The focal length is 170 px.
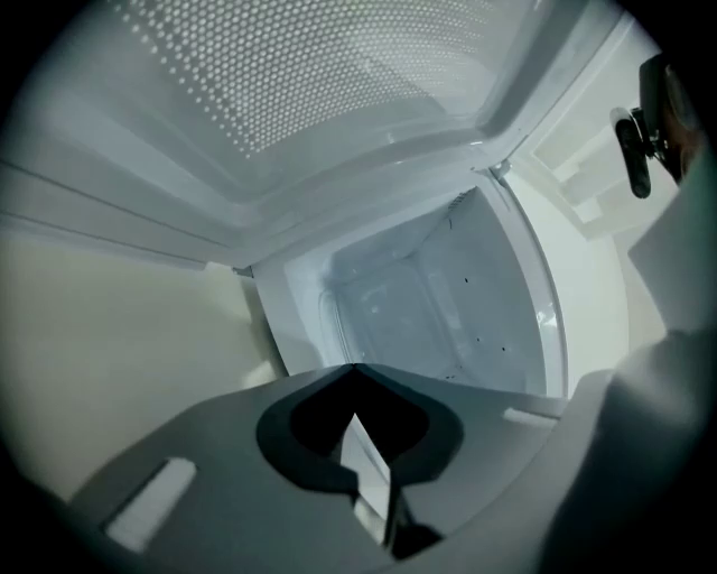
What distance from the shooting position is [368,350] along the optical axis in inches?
13.67

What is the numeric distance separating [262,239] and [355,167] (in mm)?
66

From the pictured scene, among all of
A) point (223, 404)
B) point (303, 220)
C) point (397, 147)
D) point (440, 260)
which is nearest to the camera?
point (223, 404)

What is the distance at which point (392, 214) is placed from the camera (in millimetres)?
120

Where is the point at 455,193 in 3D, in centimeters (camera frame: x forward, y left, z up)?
(12.1, -8.3, 7.7)

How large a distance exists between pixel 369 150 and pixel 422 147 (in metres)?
0.03

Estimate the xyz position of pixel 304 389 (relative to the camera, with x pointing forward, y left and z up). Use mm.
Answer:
(73, 26, -51)

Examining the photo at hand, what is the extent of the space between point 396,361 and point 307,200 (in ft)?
1.17

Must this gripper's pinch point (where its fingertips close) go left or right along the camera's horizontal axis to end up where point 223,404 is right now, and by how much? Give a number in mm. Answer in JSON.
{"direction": "left", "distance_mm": 66}

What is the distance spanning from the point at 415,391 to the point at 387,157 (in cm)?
11.7

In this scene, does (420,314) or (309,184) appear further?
(420,314)

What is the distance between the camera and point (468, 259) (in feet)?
0.60

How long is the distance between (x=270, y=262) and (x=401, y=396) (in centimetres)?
12.3

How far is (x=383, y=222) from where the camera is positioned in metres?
0.12

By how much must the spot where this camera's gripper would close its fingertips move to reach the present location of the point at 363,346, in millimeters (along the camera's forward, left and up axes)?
(236, -6, -79)

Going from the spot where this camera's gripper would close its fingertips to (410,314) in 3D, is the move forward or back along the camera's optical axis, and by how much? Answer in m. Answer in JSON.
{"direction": "forward", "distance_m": 0.242}

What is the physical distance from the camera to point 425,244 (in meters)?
0.28

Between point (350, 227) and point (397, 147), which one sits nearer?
point (397, 147)

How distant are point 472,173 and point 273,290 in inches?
7.30

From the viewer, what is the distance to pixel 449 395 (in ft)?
0.20

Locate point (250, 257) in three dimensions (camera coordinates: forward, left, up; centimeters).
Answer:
(10.0, 7.0, 1.8)

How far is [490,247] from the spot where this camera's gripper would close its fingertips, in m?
0.16

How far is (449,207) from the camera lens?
5.96 inches

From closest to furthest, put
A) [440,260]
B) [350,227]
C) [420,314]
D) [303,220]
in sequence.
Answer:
[303,220], [350,227], [440,260], [420,314]

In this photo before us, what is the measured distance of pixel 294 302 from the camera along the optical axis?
0.400ft

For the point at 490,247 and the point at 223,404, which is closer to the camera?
the point at 223,404

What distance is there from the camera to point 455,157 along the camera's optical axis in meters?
0.09
